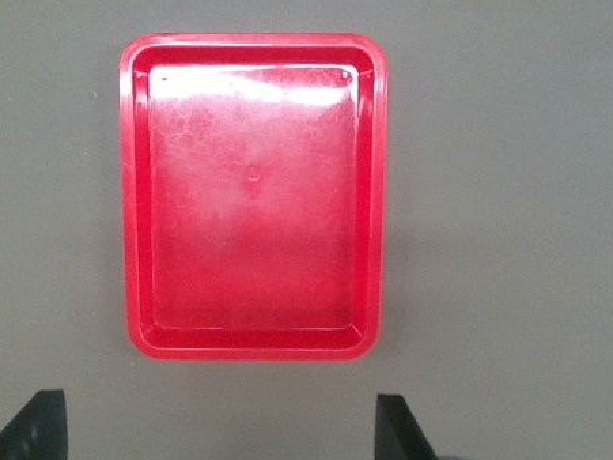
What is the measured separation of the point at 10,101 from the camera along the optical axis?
20.55 inches

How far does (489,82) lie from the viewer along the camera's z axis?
557mm

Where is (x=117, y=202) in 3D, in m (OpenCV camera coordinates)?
(-0.203, -0.030, 0.548)

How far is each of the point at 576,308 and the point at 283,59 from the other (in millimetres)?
419

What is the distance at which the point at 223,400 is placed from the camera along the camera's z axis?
0.593 meters

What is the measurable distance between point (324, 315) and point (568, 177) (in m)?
0.299

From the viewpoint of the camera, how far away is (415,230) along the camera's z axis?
577 millimetres

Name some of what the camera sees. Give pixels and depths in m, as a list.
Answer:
- red tray [129, 199]: 0.517 m

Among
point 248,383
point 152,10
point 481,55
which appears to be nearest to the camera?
point 152,10

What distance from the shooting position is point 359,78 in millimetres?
541

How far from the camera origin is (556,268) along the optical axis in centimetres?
59.6

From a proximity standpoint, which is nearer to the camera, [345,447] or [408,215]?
[408,215]

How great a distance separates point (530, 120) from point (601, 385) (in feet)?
1.017

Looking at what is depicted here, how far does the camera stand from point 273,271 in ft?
1.874

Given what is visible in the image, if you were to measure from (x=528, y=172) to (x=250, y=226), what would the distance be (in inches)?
11.81

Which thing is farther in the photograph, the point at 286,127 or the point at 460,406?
the point at 460,406

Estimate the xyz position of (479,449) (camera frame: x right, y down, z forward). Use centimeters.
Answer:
(19.6, 25.1, 62.4)

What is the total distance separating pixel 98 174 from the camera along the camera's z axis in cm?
54.1
